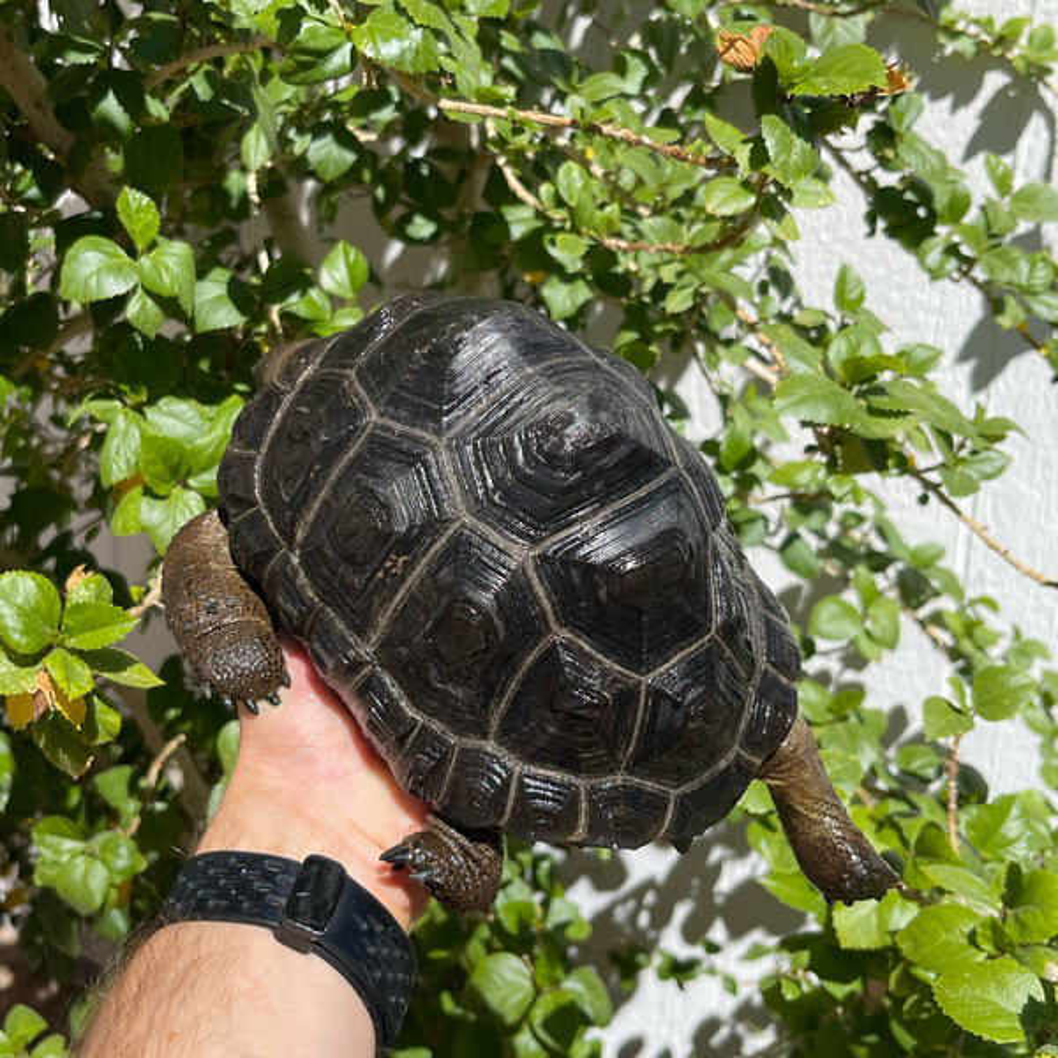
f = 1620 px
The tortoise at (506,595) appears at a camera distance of 16.1 in.
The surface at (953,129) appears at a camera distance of 23.6 in.
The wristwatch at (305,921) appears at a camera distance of 16.7 in.
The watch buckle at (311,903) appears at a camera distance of 16.8 in.
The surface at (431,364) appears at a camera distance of 16.8 in.
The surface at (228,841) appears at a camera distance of 17.7 in.
